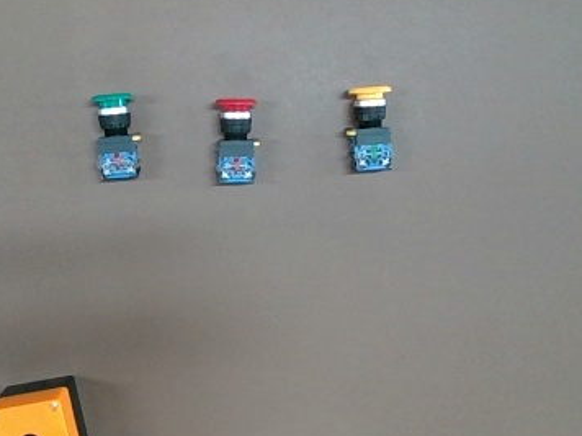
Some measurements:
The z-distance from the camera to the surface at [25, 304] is 60.2 centimeters.
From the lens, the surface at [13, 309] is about 60.2 centimeters away.
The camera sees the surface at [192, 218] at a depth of 61.2 centimeters.
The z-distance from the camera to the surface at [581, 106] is 64.4 centimeters.
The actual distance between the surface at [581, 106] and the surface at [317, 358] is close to 35.7 centimeters.
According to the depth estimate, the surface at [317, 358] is 64.5 centimeters from the camera.
